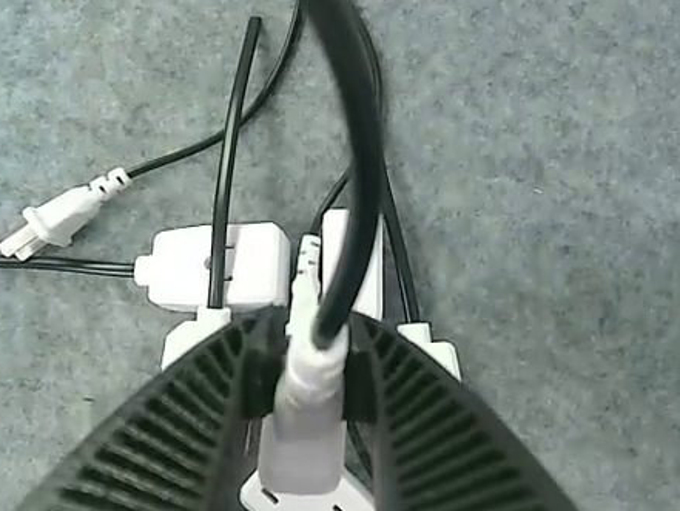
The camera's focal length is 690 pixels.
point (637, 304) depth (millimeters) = 254
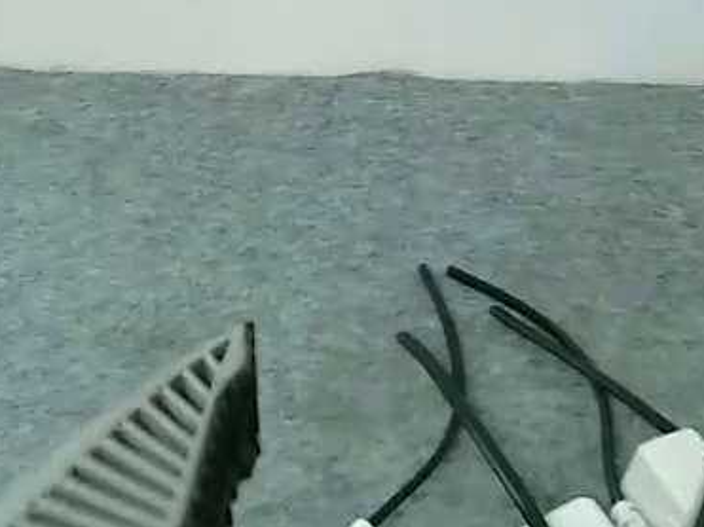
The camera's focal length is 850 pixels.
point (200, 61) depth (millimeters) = 577
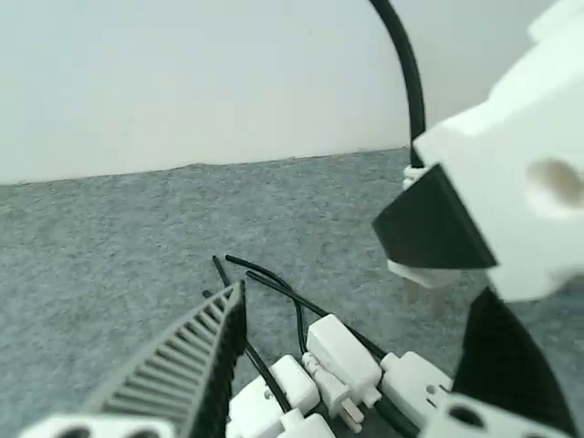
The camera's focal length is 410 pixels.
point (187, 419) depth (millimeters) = 77
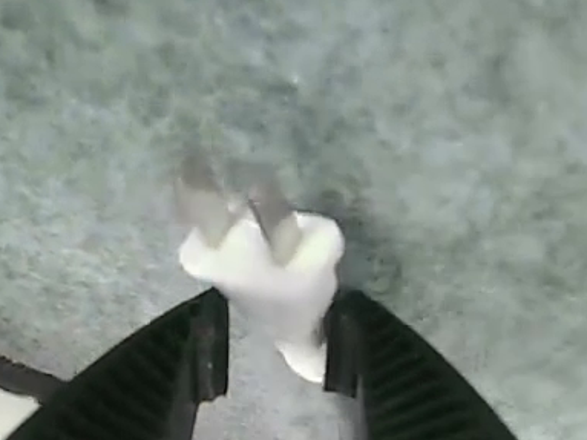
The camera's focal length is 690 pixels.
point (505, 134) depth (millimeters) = 90
